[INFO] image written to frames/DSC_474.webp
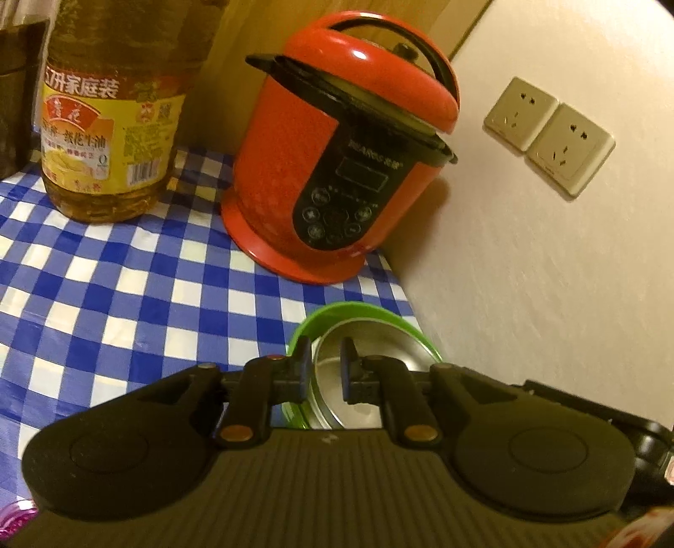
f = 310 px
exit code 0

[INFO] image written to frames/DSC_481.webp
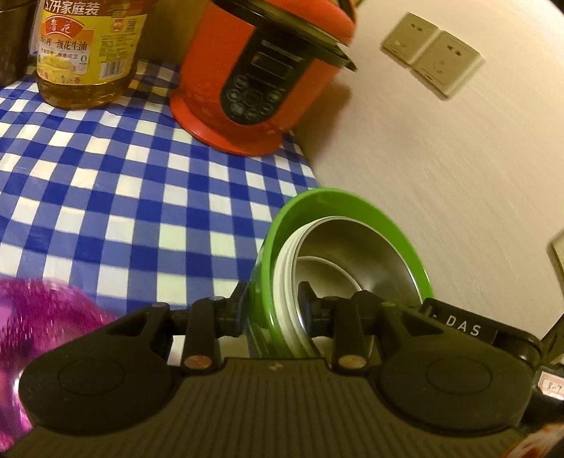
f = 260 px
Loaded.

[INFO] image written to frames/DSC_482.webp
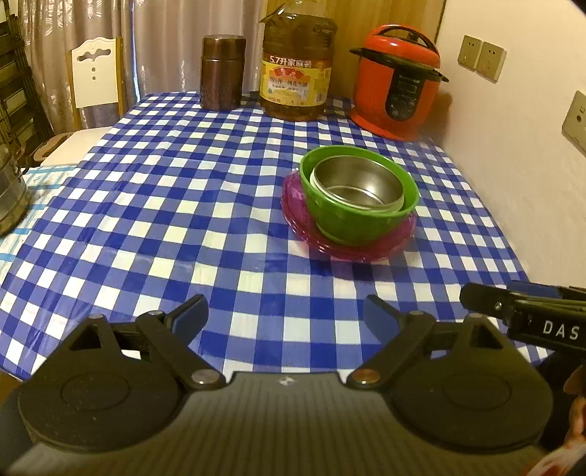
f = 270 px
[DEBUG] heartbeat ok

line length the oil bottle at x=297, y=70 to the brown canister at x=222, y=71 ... 190 millimeters.
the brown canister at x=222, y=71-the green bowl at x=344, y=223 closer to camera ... The green bowl.
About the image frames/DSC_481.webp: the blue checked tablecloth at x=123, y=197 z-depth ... 242 millimeters.
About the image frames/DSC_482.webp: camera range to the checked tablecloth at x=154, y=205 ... 373 millimeters.
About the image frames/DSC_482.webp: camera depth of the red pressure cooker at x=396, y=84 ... 509 millimeters.
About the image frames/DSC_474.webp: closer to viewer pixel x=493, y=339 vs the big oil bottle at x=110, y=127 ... The big oil bottle at x=110, y=127.
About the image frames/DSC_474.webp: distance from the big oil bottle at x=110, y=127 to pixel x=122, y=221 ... 117 millimeters.
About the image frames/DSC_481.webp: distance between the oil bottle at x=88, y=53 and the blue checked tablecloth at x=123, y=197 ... 189 millimeters.
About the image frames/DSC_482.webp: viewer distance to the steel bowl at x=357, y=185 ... 368 millimeters.
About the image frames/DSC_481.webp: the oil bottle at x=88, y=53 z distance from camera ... 201 millimeters.
